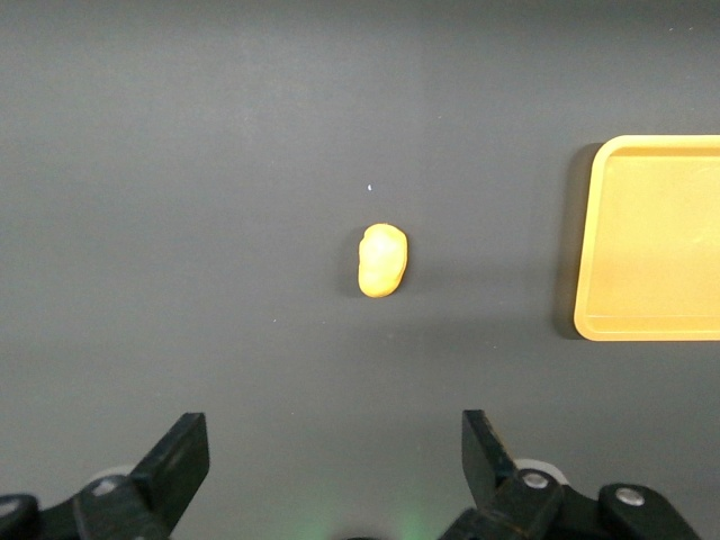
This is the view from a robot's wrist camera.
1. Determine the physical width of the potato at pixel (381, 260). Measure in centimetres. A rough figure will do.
6 centimetres wide.
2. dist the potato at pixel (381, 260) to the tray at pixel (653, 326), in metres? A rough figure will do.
Looks like 0.39 metres.
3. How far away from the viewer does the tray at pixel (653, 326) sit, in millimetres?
It's roughly 587 millimetres from the lens.
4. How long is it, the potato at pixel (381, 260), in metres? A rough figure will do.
Roughly 0.09 metres at its longest.
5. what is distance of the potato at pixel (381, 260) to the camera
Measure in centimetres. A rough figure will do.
Maybe 52 centimetres.
